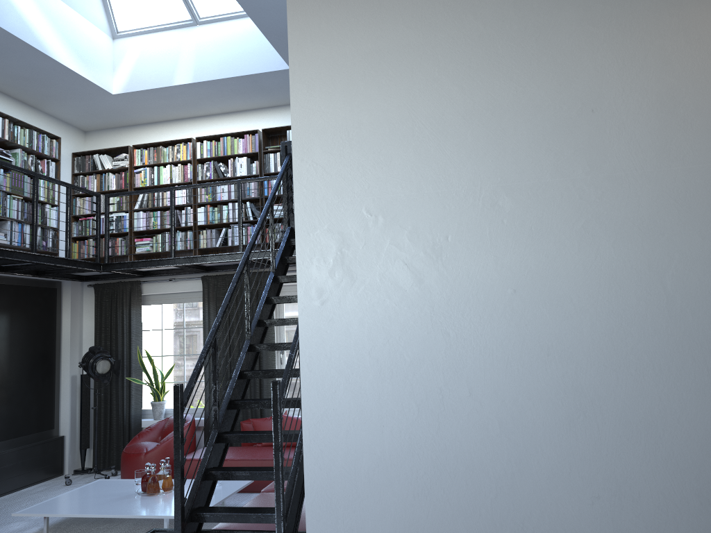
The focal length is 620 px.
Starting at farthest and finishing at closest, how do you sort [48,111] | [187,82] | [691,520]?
[48,111], [187,82], [691,520]

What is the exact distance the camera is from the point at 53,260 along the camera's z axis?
6.41 meters

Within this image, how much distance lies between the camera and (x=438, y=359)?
2.61 metres

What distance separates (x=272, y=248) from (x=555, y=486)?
3.07 m

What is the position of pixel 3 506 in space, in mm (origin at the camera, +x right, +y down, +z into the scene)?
(-3601, 2709, 6300)

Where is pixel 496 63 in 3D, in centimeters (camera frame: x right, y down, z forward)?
(62, -79, 272)

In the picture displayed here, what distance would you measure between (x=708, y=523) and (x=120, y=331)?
23.3ft

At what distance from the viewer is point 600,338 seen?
8.14ft

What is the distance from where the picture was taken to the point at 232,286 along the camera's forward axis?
414 cm

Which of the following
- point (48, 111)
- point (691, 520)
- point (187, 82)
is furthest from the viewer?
point (48, 111)

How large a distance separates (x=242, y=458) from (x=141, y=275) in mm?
2877

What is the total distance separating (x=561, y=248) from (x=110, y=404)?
22.7 ft

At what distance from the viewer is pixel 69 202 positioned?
22.1ft

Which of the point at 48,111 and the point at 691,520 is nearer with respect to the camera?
the point at 691,520

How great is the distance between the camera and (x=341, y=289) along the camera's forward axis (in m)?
2.74

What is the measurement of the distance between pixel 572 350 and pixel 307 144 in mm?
1473

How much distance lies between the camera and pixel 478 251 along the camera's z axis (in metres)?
2.63

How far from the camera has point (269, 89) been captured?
7.42m

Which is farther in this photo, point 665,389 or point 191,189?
point 191,189

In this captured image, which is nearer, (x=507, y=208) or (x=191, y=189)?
(x=507, y=208)

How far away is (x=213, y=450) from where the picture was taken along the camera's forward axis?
3685mm

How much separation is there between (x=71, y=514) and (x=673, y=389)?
4.66 metres

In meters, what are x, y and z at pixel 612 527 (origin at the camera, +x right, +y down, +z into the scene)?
(0.99, 1.11, 2.39)
